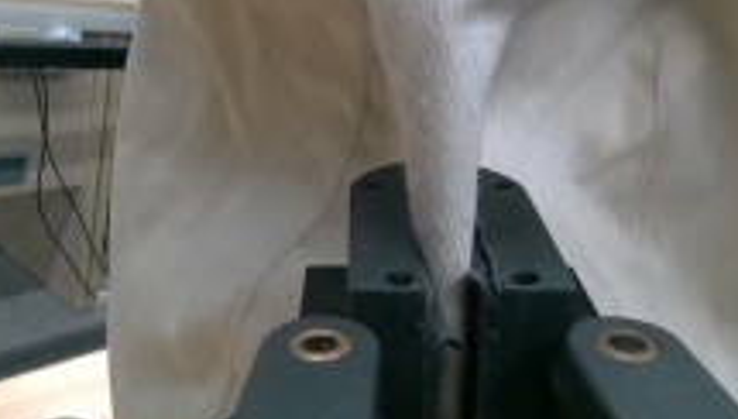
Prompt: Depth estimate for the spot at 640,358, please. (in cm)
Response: 7.0 cm

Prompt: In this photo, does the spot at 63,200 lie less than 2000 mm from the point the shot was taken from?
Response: yep

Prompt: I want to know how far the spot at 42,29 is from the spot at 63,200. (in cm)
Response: 46.1 cm

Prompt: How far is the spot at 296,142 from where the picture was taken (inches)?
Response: 5.7 in

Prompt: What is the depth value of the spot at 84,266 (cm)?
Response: 164.8 cm

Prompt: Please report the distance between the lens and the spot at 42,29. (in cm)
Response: 130.7 cm

